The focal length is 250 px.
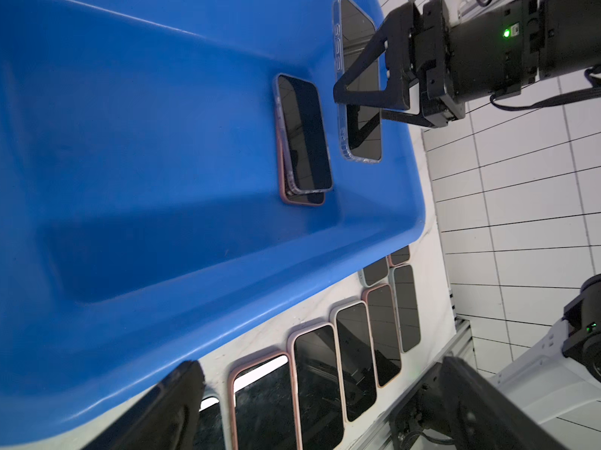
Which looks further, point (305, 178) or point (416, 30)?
point (305, 178)

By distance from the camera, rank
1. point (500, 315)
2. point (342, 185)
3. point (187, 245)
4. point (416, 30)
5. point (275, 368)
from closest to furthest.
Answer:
1. point (416, 30)
2. point (187, 245)
3. point (275, 368)
4. point (342, 185)
5. point (500, 315)

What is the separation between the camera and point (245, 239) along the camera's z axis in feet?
0.982

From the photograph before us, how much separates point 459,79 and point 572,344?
0.881ft

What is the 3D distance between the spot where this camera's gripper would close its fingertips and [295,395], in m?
0.261

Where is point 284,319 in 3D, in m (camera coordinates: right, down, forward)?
(-0.019, 0.114, 0.327)

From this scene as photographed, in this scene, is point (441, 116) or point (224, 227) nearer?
point (441, 116)

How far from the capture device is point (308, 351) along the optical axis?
0.333 meters

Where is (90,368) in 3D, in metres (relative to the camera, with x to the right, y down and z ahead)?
(-0.107, 0.069, 0.134)

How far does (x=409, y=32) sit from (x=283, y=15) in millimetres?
197

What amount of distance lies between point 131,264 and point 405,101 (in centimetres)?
25.9

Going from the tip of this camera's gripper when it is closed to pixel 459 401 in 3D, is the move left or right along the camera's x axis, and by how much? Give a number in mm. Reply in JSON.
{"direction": "right", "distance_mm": 46}

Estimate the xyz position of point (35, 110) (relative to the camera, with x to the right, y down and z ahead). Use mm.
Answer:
(-204, -83, 205)

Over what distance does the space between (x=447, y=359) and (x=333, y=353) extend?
0.306 m

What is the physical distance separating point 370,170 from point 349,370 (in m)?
0.276

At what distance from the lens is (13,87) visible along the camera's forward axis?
0.653 feet

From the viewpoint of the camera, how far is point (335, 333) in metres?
0.365

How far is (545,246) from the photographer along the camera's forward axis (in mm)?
524

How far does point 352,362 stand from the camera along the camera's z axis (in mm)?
381

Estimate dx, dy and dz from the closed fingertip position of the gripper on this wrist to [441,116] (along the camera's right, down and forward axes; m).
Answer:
(0.103, -0.128, 0.093)

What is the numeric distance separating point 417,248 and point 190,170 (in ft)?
1.595

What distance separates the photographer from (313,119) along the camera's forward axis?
1.170 feet

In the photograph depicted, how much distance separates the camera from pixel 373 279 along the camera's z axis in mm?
433

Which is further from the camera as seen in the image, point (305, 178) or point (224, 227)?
point (305, 178)

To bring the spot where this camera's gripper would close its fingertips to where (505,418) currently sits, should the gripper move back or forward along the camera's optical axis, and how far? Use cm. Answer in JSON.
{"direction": "back", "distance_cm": 3.5}

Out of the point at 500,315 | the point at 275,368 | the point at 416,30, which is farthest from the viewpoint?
the point at 500,315

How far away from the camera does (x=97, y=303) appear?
21.2 cm
